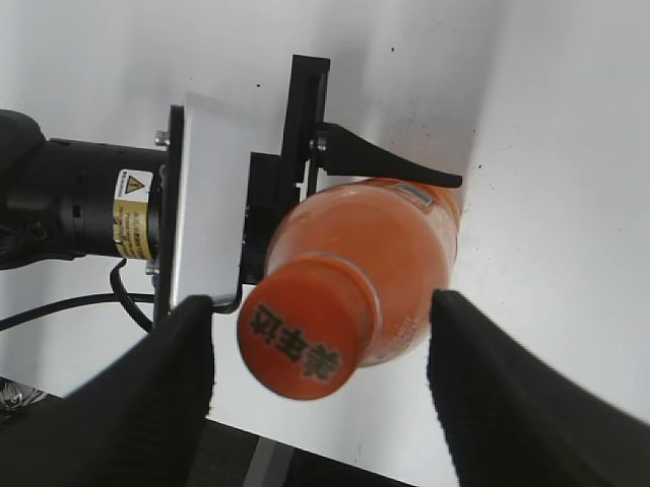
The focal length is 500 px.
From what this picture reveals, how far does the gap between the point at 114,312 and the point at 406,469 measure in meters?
0.26

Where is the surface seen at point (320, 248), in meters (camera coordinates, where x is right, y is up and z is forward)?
(-0.002, -0.006, 0.128)

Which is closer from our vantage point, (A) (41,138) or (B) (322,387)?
(B) (322,387)

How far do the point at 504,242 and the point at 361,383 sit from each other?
5.56 inches

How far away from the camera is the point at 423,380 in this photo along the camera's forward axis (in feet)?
1.14

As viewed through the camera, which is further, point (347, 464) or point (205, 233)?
point (347, 464)

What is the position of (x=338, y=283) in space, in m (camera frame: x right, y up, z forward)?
(0.003, -0.013, 0.111)

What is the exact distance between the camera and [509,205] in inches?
12.34

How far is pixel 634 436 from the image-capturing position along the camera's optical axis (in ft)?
0.21

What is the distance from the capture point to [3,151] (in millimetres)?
222

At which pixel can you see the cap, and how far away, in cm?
(303,342), 10.7 cm

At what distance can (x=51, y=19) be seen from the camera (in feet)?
1.29

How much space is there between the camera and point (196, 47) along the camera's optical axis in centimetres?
36.3

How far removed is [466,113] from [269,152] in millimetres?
136

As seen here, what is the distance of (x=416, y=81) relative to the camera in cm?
32.1

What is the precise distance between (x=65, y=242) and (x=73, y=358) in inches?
9.66

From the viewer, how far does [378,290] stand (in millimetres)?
121

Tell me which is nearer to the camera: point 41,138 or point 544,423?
point 544,423
